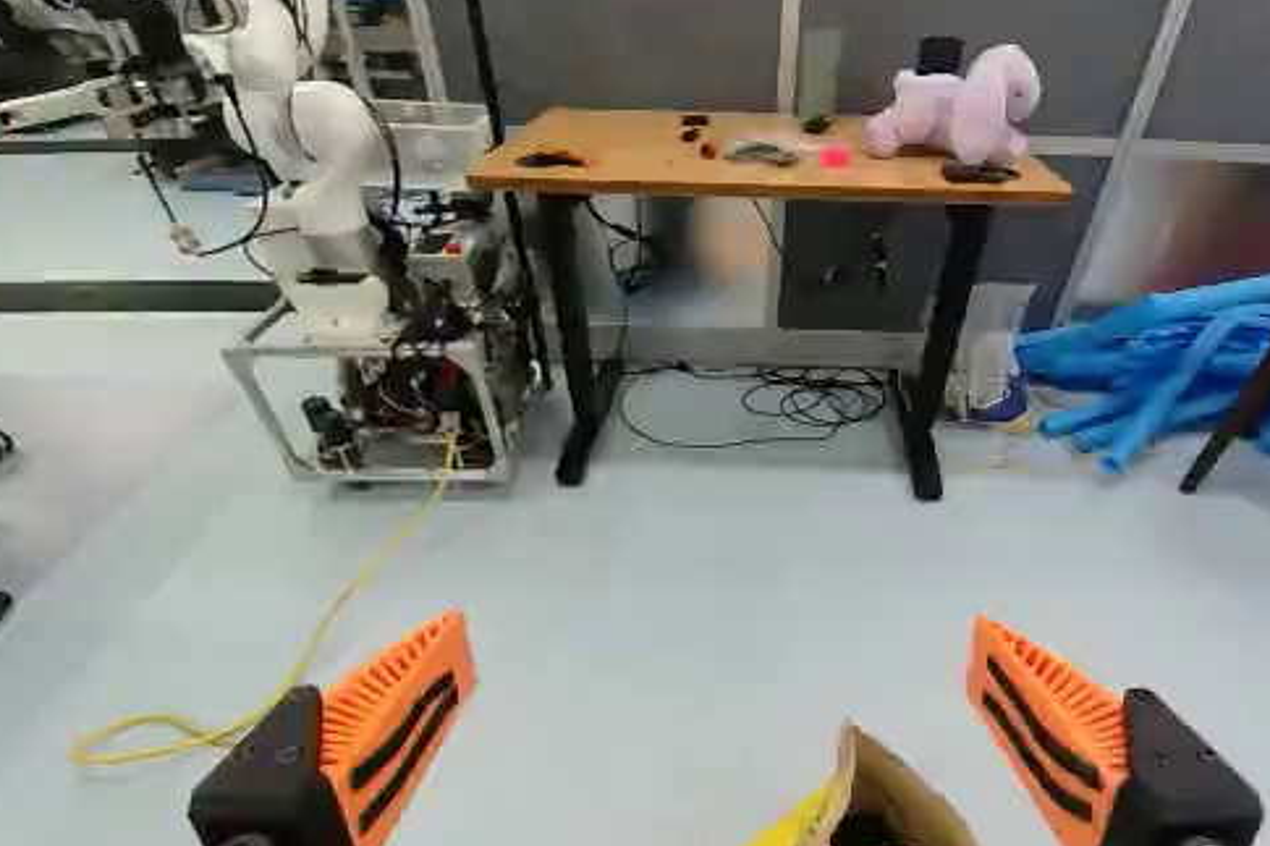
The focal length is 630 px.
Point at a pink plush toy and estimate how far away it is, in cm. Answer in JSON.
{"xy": [951, 113], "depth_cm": 118.2}
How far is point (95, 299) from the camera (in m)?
2.438
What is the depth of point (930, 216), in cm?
159.5
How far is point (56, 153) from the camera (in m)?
3.971
